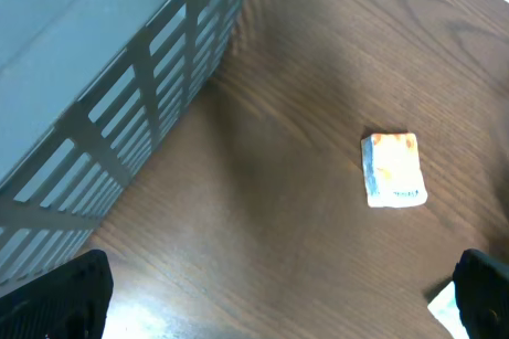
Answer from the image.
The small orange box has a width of 2.3 in.
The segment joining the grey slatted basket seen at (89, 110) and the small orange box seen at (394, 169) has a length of 11.9 in.
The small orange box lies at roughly 14.4 in from the camera.
